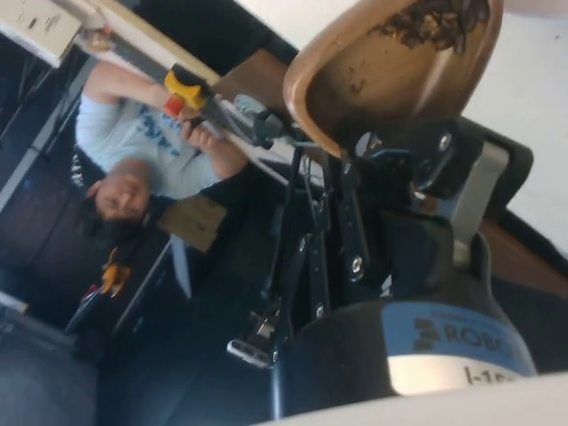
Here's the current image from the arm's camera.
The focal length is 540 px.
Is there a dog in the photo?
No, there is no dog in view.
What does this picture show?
A tilted view past a dark robotic gripper shows a brown container with dark pieces inside and, in the background, a person in a light shirt who appears upside down.
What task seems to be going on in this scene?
A robot gripper seems to be handling a brown container with dark pieces in it, while a person holds a device in the background.
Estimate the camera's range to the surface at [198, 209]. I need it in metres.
3.43 m
